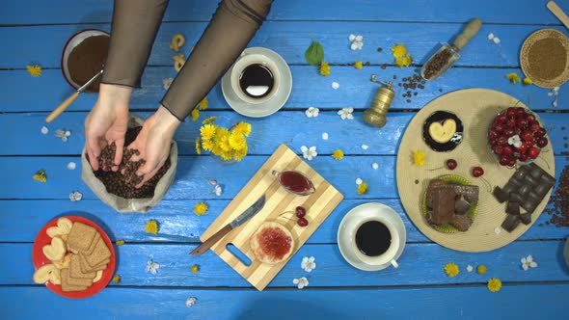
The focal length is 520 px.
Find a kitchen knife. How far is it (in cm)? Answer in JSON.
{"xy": [230, 226], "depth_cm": 107.9}
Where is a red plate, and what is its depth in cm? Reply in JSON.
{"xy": [45, 260], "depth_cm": 109.3}
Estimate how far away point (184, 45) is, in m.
1.136
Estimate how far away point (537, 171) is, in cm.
110.9
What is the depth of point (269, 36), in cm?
114.6
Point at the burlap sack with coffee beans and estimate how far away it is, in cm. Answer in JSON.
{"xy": [130, 201], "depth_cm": 100.0}
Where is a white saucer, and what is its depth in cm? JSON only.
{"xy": [265, 105], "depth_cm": 110.1}
